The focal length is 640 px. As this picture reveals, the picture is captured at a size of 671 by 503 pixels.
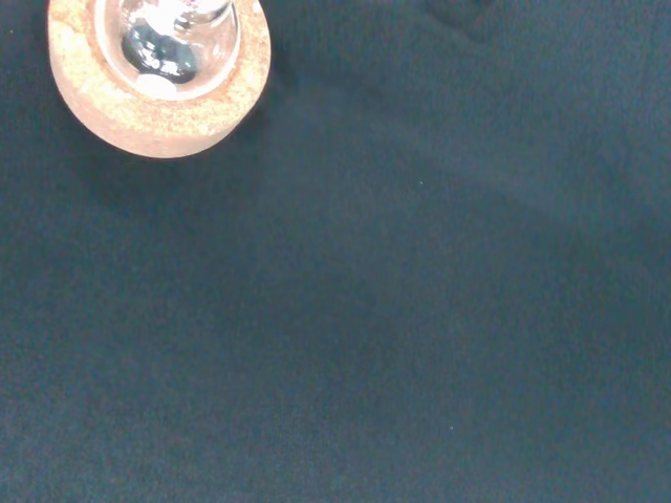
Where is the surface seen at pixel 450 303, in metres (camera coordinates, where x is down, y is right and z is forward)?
(0.024, 0.053, 0.305)

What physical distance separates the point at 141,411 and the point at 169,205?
8.0cm

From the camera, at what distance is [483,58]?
325 mm

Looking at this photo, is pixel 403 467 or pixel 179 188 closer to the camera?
pixel 179 188

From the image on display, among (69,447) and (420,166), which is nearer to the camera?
(69,447)

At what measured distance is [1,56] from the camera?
237mm

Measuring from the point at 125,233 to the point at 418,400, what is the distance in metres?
0.148

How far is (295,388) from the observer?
27.1 cm

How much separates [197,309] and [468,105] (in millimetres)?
166

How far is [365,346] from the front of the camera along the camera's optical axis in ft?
0.936

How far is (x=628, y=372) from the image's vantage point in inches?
13.59

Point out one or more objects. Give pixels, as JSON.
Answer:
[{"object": "clear round-bottom flask", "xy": [168, 42]}, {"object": "cork ring", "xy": [157, 119]}]

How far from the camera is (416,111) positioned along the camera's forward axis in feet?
1.006

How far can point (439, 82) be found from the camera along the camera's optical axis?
0.313 meters

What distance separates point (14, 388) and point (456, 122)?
0.224 meters

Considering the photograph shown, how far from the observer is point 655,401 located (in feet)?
1.150

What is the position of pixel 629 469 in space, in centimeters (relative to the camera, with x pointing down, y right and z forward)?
(11.4, 15.2, 33.9)
